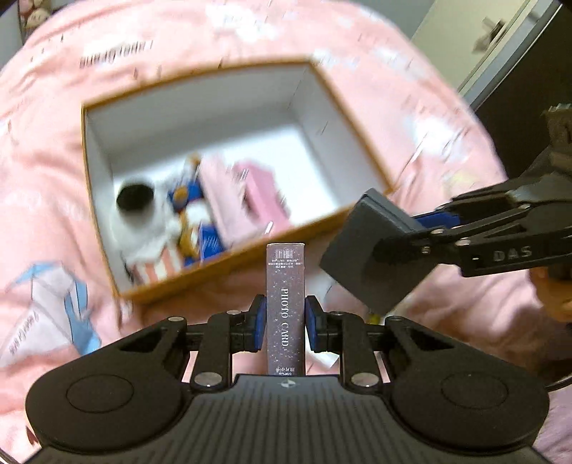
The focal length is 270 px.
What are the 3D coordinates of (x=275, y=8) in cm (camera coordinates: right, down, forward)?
(-5.3, -83.6, 70.8)

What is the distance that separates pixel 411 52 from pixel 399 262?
1164 millimetres

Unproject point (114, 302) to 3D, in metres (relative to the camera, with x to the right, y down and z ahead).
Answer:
(-0.178, 0.068, 0.222)

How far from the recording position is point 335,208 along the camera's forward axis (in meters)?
0.370

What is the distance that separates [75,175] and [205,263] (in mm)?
201

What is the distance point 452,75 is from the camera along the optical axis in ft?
5.006

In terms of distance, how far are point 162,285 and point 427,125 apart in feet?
1.892

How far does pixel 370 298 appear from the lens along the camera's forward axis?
0.638 feet

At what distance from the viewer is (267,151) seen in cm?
37.5

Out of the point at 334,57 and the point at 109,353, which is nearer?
the point at 109,353

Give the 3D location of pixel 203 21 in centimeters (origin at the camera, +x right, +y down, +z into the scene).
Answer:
(-22.5, -55.7, 49.7)

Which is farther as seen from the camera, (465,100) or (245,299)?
(465,100)

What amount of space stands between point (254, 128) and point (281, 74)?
95 millimetres

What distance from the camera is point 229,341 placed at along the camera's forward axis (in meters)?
0.080

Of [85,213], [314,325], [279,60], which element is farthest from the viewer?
[279,60]

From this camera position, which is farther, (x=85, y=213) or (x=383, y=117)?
(x=383, y=117)

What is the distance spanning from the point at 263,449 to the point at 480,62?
2.279 metres

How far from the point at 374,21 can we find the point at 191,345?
141.7cm

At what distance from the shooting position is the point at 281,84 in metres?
0.349

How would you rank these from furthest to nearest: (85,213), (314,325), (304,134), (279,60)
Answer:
1. (304,134)
2. (279,60)
3. (85,213)
4. (314,325)

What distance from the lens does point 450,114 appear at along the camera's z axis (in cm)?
66.7

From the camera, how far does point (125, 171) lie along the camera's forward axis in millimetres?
300

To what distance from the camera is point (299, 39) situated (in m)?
0.603
